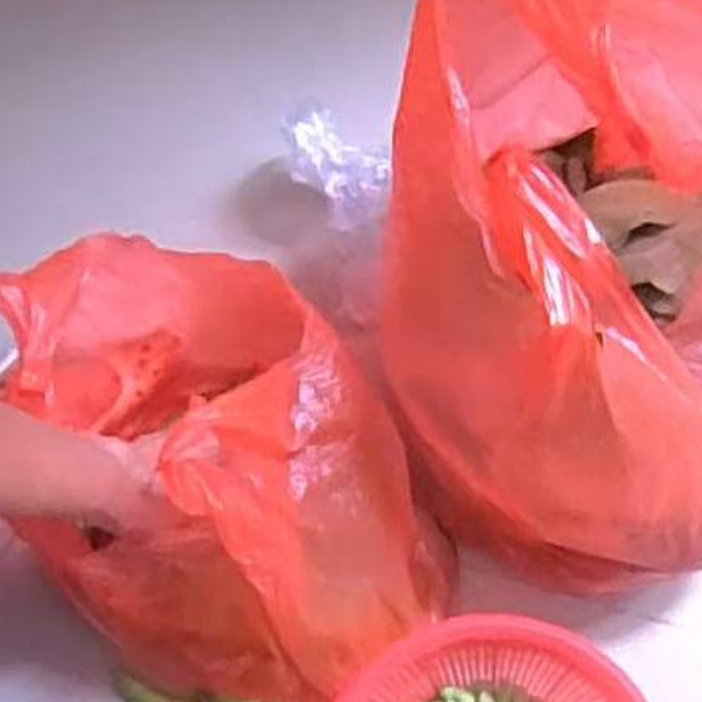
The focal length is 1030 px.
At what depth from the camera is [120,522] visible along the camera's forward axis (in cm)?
53.1

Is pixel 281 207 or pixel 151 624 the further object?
pixel 281 207

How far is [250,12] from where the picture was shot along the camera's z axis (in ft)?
3.213

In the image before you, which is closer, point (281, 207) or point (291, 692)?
point (291, 692)

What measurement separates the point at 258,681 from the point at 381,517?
0.442ft

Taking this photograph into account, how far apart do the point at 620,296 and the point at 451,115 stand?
0.125m

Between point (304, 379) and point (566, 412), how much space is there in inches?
5.56

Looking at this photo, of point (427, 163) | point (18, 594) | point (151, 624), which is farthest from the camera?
point (18, 594)

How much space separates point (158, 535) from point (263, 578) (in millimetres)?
78

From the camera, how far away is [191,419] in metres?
0.471

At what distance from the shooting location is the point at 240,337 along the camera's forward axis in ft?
2.180

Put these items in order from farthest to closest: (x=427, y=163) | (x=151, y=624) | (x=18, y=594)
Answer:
1. (x=18, y=594)
2. (x=151, y=624)
3. (x=427, y=163)

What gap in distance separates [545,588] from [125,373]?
11.34 inches

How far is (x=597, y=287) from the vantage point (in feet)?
1.688

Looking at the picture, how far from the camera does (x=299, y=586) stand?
0.519m

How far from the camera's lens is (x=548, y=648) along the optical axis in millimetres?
538

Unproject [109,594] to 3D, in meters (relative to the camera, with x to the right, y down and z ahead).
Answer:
(-0.130, 0.133, 0.562)

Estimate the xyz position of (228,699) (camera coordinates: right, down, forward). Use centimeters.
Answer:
(-7.2, 20.7, 60.1)

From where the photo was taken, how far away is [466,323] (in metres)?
0.509

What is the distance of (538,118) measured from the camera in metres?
0.668

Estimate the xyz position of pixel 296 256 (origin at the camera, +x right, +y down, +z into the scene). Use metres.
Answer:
(-0.034, -0.059, 0.701)

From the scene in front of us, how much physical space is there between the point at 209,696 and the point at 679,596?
29.3 centimetres
